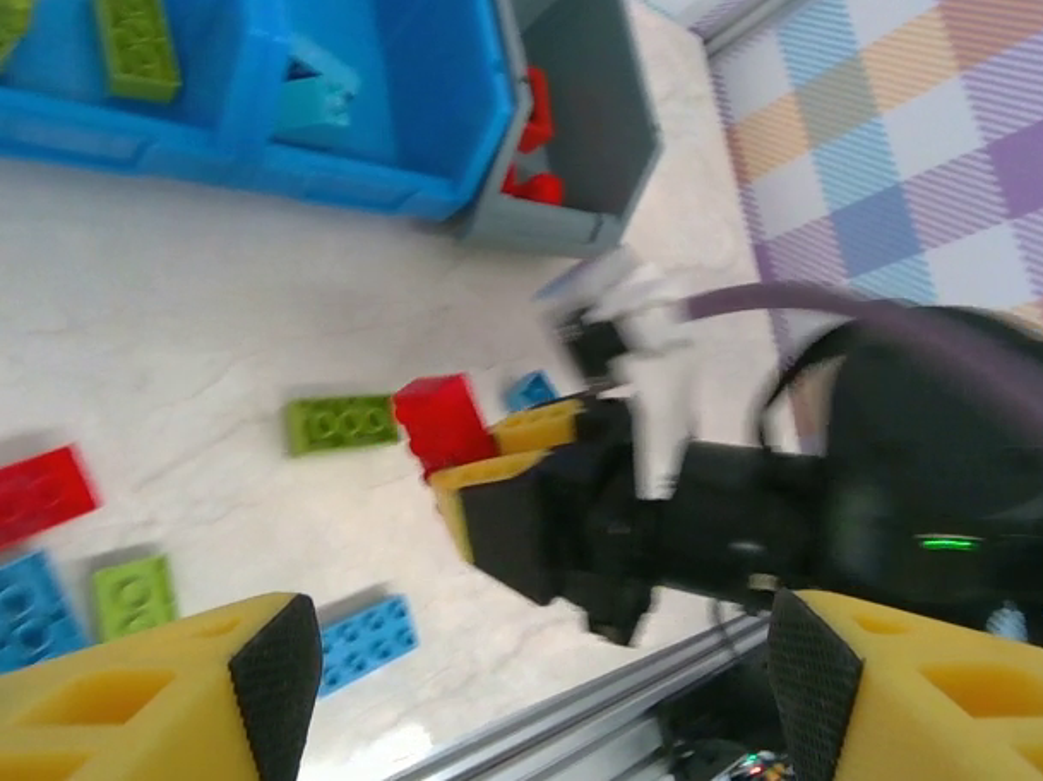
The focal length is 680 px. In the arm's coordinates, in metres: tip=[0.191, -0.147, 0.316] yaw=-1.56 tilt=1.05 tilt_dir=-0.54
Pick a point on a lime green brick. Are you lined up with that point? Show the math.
Lime green brick: pixel (134, 35)
Where the gripper would land if lowered vertically: (92, 635)
Error right in the picture ≈ -0.048 m (measured in the arm's xy plane; from this camera angle, the point appears right of the landing spot)
Error up in the picture ≈ 0.305 m
Picture right, in the arm's axes = (cos(yaw), sin(yaw)) = (cos(-1.56), sin(-1.56)) = (0.011, -1.000)
Picture up, in the arm's axes = (-sin(yaw), cos(yaw)) = (1.000, 0.011)
Move = error right × picture right + error up × picture up = -0.048 × (0.011, -1.000) + 0.305 × (1.000, 0.011) = (0.304, 0.051) m
New position = tip + move = (0.191, -0.147) + (0.304, 0.051) = (0.495, -0.096) m
Length of the move = √(0.304² + 0.051²) = 0.308 m
Lined up (within 0.02 m)? 0.308 ≥ 0.02, so no
